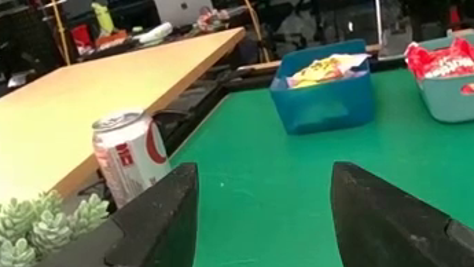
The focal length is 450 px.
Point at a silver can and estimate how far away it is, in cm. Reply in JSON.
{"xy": [129, 145], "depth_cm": 41.9}
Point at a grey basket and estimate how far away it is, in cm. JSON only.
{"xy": [455, 106], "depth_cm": 48.2}
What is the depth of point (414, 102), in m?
0.576
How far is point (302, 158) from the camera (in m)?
0.517
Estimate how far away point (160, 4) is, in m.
2.424
